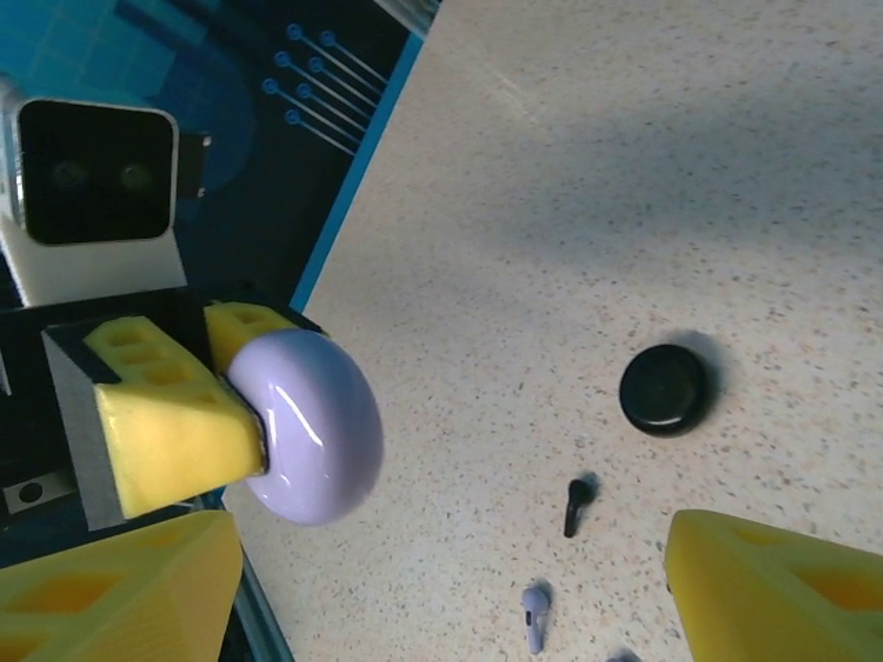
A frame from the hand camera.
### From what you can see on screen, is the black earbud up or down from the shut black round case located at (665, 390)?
down

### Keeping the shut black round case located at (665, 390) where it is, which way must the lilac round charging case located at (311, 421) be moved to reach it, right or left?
right

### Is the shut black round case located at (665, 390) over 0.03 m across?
Yes.

